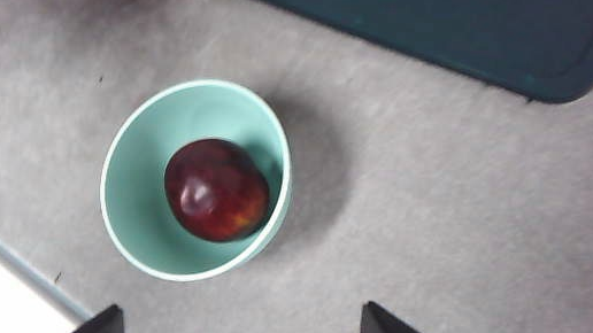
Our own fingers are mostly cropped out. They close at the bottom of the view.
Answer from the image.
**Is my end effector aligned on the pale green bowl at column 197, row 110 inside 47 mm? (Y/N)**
Y

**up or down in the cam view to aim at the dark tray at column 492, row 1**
Up

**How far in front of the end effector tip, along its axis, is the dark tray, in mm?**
226 mm

